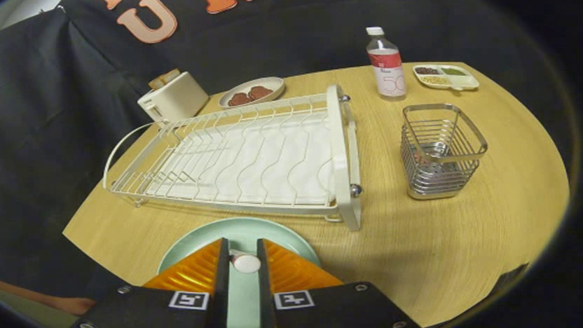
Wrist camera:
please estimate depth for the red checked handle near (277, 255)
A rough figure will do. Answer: not found
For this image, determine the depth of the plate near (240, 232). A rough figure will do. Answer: 11 inches
